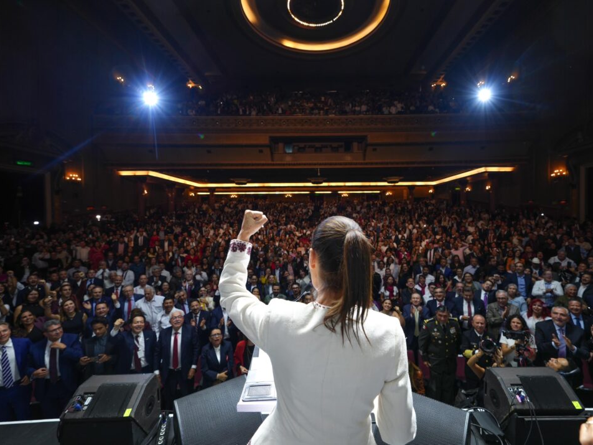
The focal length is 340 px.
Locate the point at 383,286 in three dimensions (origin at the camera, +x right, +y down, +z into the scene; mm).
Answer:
(1796, 1314, 6830)

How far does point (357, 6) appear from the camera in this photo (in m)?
15.4

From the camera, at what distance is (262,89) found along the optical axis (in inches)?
831

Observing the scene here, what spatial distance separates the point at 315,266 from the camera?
0.98 meters

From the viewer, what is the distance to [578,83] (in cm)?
1142

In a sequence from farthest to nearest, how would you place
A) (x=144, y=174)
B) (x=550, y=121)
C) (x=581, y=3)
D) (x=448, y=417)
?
(x=144, y=174) → (x=550, y=121) → (x=581, y=3) → (x=448, y=417)

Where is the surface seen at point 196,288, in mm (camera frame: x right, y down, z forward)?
(-1998, 1329, 6937)

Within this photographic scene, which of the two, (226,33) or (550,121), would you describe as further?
(226,33)

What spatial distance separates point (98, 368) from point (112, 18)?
17.6 m

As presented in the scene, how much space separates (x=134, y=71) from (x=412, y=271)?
1802 centimetres

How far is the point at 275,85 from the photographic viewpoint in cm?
2116

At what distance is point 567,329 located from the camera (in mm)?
3729

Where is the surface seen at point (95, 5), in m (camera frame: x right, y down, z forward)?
(-8.52, -9.22, 14.95)

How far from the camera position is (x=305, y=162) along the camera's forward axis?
16.0 metres

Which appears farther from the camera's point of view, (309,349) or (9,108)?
(9,108)

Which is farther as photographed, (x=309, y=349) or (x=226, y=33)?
(x=226, y=33)

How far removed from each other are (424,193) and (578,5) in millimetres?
11940

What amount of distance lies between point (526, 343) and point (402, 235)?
8.29 m

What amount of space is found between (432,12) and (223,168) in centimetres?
1168

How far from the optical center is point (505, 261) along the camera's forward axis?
25.4ft

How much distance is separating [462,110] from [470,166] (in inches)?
101

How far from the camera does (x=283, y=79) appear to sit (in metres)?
20.7

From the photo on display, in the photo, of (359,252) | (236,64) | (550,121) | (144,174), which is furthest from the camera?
(236,64)
